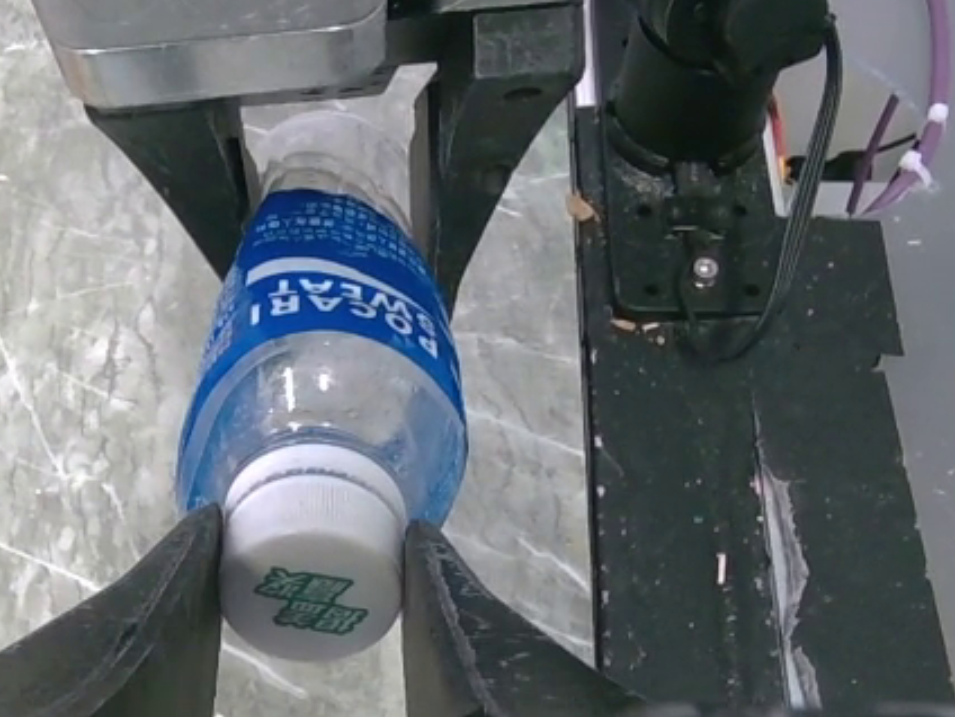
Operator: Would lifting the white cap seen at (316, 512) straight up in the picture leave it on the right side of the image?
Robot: no
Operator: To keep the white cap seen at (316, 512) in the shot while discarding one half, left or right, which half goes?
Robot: right
